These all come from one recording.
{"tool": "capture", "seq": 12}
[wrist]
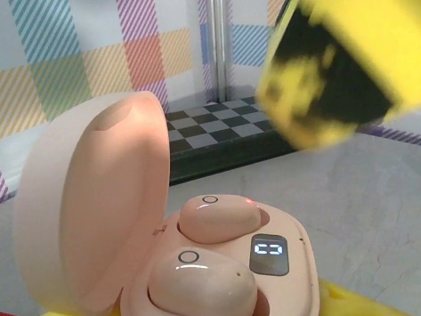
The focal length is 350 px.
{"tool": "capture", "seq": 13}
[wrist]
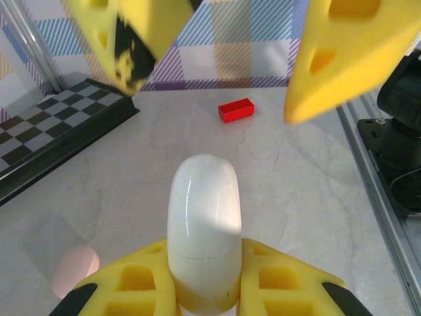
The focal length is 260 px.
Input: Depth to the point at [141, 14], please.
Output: 0.089 m
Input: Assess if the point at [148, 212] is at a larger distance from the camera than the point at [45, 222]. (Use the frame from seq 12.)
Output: yep
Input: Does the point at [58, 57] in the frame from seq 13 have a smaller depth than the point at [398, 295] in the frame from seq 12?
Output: nope
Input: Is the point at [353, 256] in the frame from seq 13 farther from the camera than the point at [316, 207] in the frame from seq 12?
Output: nope
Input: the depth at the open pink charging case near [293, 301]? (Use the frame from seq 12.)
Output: 0.062 m
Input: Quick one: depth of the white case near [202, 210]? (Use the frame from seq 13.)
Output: 0.062 m
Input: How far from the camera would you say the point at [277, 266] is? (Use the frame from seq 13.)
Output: 0.069 m
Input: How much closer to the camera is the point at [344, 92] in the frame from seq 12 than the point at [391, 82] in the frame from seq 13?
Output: 0.241 m
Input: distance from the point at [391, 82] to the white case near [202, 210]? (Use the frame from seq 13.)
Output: 0.343 m
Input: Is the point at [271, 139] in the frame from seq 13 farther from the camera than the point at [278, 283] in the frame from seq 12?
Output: yep
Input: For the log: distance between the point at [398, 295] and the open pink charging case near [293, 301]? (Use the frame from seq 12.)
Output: 0.310 m
